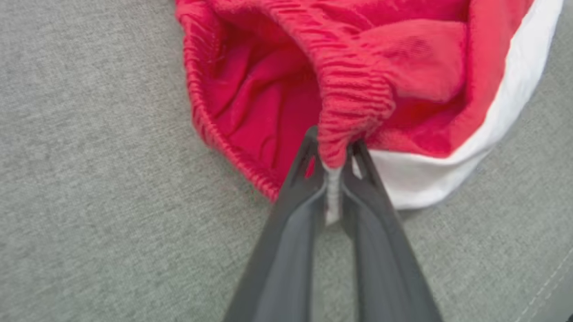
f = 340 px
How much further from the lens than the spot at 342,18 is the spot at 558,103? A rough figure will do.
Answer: 1 inch
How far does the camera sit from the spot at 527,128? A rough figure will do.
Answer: 6 inches
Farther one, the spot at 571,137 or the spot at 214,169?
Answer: The spot at 571,137
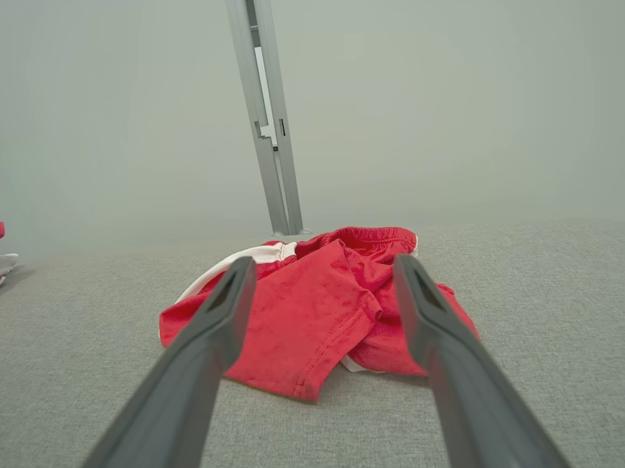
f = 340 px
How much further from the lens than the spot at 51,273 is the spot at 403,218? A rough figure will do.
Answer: 11 inches
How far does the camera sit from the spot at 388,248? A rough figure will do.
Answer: 13 inches
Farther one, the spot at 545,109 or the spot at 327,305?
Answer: The spot at 545,109
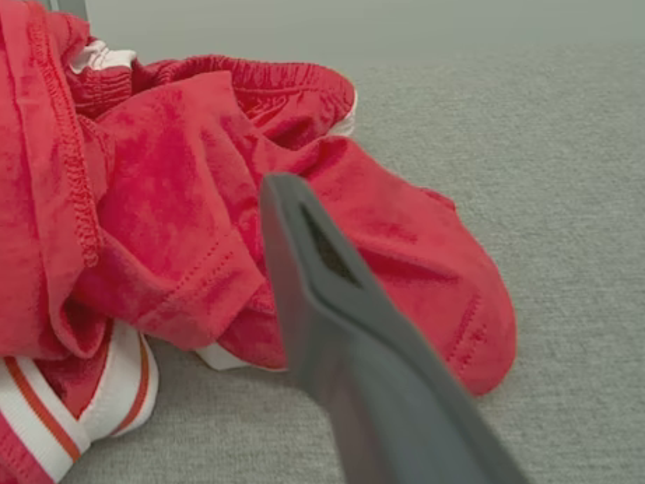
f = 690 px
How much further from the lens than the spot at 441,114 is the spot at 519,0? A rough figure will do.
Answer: 14 inches
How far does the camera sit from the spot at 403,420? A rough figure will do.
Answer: 3 inches
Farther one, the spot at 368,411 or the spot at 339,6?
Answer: The spot at 339,6
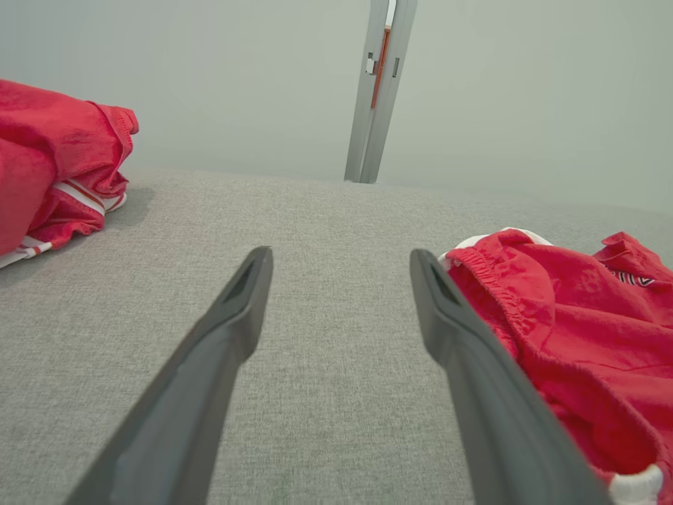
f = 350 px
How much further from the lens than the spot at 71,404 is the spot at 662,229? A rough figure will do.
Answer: 12 inches
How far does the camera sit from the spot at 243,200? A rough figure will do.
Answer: 14 inches
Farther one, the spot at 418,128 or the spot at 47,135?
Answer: The spot at 418,128
